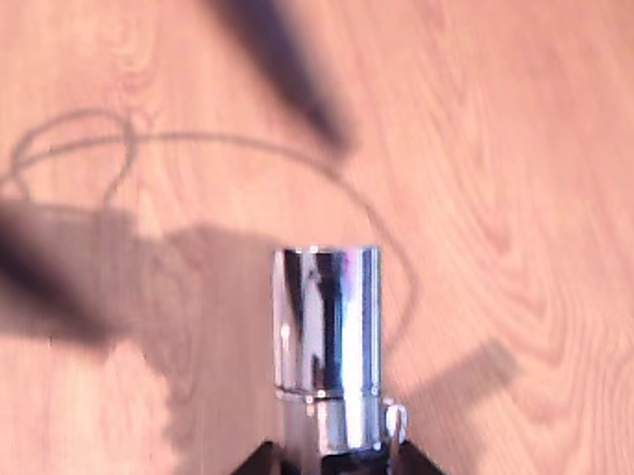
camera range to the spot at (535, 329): 15.9 inches
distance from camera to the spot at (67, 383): 15.0 inches
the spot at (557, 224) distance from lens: 17.1 inches
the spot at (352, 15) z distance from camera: 19.6 inches
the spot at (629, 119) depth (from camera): 18.5 inches
